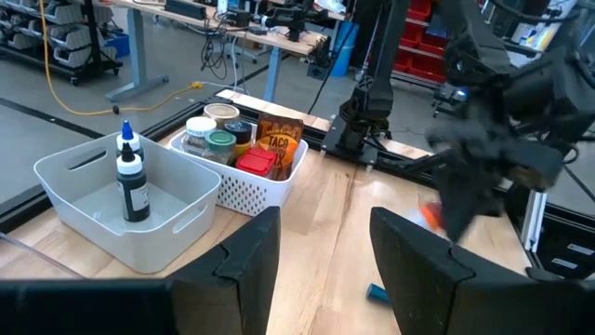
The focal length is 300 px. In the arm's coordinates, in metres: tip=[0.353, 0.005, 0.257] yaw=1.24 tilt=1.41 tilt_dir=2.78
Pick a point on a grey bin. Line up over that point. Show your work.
Grey bin: pixel (77, 171)
Where the gripper would land: below the image
Offset right in the image ≈ -0.278 m
Offset up in the image ≈ 0.266 m
Image right, in the arm's axes = (cos(yaw), sin(yaw)) = (cos(1.24), sin(1.24)) = (0.325, 0.946)
Image up, in the arm's axes = (-sin(yaw), cos(yaw)) = (-0.946, 0.325)
Move = offset right * image right + offset up * image up = -0.278 * (0.325, 0.946) + 0.266 * (-0.946, 0.325) = (-0.342, -0.177) m
Target = tip + move = (0.353, 0.005) + (-0.342, -0.177) = (0.011, -0.172) m
Distance to move = sqrt((-0.342)^2 + (-0.177)^2) = 0.385 m
Lined up before moving (within 0.02 m)? 0.385 >= 0.02, so no
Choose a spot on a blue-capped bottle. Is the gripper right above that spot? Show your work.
Blue-capped bottle: pixel (128, 138)
Where the gripper would land: below the image
Offset right in the image ≈ -0.213 m
Offset up in the image ≈ 0.280 m
Image right, in the arm's axes = (cos(yaw), sin(yaw)) = (cos(1.24), sin(1.24)) = (0.325, 0.946)
Image up, in the arm's axes = (-sin(yaw), cos(yaw)) = (-0.946, 0.325)
Move = offset right * image right + offset up * image up = -0.213 * (0.325, 0.946) + 0.280 * (-0.946, 0.325) = (-0.334, -0.110) m
Target = tip + move = (0.353, 0.005) + (-0.334, -0.110) = (0.019, -0.105) m
Distance to move = sqrt((-0.334)^2 + (-0.110)^2) = 0.352 m
Lined up (within 0.02 m)? 0.352 >= 0.02, so no
